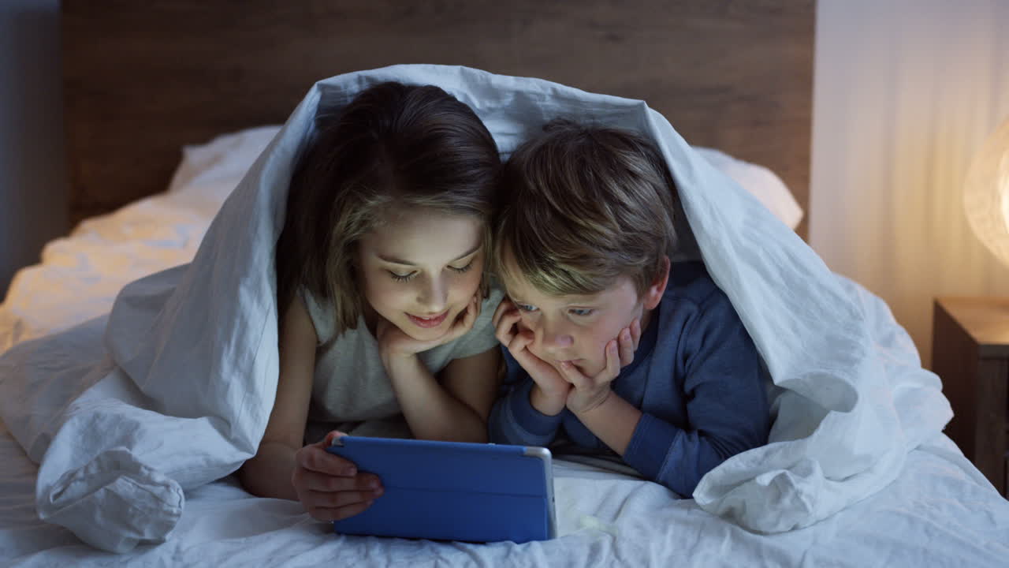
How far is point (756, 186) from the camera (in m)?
1.79
